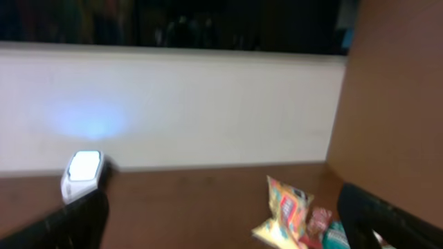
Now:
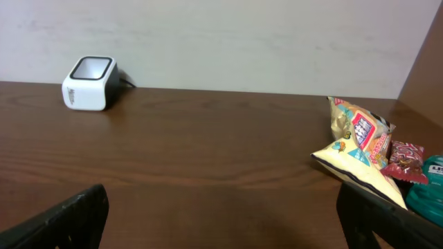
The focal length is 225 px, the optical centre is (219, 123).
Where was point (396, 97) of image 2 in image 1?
[324, 158]
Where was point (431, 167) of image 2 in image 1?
[330, 232]
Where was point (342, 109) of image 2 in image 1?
[275, 192]
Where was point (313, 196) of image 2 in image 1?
out of view
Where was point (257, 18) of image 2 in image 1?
[215, 114]
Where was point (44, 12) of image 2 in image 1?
[45, 121]
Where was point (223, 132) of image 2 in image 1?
[193, 211]
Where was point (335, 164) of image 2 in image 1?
[267, 239]
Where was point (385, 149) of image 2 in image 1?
[303, 220]
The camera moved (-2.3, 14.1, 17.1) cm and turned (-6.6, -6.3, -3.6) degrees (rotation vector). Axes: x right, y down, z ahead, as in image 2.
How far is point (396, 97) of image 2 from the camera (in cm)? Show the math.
Same point in image 1: (324, 158)
Lens distortion: small
With the camera's turn undone = (324, 158) rotated by (6.6, 6.3, 3.6) degrees = (352, 141)
Shift in x = 352 - 396 = -44 px
Pixels from centre = 352 - 219 = 133 px
Depth = (focal length × move right - pixels from centre × move ahead) / shift = (225 × (-2.3) - 133 × 17.1) / (-44) = (-517.5 - 2274.3) / (-44) = -2791.8 / (-44) = 63.5 cm
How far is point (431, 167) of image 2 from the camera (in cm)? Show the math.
Same point in image 1: (330, 232)
Lens distortion: small
With the camera's turn undone = (330, 232) rotated by (6.6, 6.3, 3.6) degrees = (349, 214)
Shift in x = 349 - 431 = -82 px
Pixels from centre = 349 - 219 = 130 px
Depth = (focal length × move right - pixels from centre × move ahead) / shift = (225 × (-2.3) - 130 × 17.1) / (-82) = (-517.5 - 2223) / (-82) = -2740.5 / (-82) = 33.4 cm
